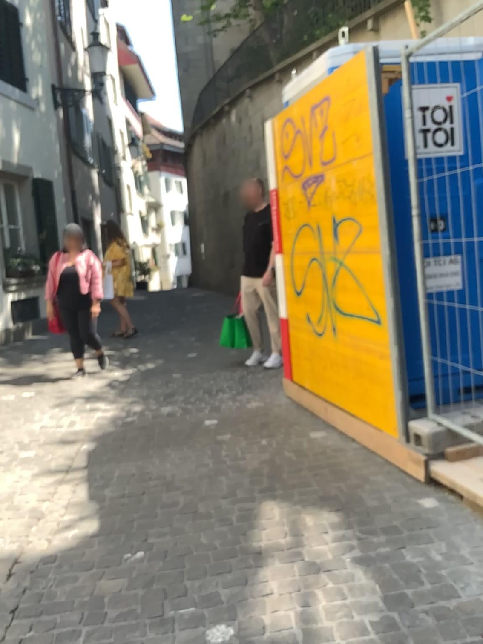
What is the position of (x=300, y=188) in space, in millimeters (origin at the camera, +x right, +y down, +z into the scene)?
(400, -900, 4626)

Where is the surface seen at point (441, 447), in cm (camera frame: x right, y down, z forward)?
(101, 64, 342)

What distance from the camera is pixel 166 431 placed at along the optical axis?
15.6 feet

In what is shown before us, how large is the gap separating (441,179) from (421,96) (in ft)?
1.71

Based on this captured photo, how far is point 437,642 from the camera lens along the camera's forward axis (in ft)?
6.77

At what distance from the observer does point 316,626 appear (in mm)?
2237

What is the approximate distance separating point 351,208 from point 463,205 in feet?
2.90

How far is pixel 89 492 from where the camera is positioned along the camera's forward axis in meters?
3.75

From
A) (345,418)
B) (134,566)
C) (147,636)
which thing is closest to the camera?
(147,636)

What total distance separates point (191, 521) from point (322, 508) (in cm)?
62

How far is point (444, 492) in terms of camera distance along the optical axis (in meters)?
3.19

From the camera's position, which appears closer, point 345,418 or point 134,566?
point 134,566

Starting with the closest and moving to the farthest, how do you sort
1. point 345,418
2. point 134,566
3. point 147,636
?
point 147,636 < point 134,566 < point 345,418

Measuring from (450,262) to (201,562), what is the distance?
99.9 inches

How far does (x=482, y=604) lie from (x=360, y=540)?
0.65 meters

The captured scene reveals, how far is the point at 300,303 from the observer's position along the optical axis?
490 cm

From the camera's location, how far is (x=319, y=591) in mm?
2451

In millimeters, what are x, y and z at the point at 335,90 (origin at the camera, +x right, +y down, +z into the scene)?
(532, -1311, 3860)

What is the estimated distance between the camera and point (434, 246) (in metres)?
4.29

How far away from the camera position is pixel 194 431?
4656mm

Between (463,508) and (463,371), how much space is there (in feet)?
5.16
